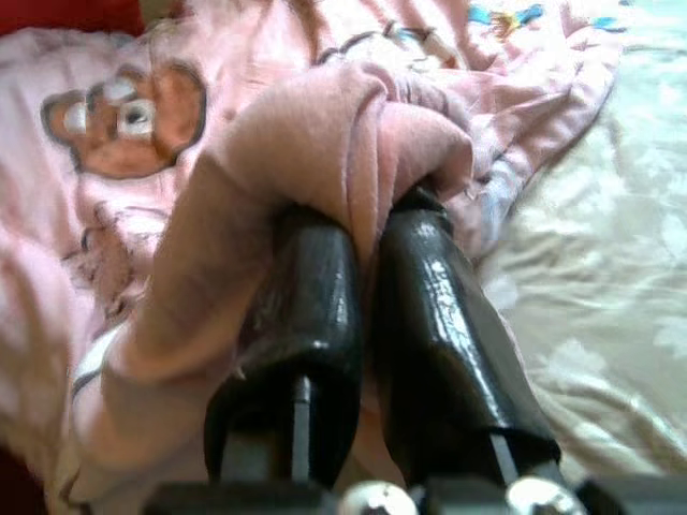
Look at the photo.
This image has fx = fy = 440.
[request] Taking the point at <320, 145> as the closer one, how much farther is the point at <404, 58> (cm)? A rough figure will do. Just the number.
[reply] 50
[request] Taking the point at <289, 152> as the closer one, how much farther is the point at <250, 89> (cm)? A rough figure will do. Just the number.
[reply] 47
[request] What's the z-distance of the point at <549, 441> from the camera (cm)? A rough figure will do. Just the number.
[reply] 7
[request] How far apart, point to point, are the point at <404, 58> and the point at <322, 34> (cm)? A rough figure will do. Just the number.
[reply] 12
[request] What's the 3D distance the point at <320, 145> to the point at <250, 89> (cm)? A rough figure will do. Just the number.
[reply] 52
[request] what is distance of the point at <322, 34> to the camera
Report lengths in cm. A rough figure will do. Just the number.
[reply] 59
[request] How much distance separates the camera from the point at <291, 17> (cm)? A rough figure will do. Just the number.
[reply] 63
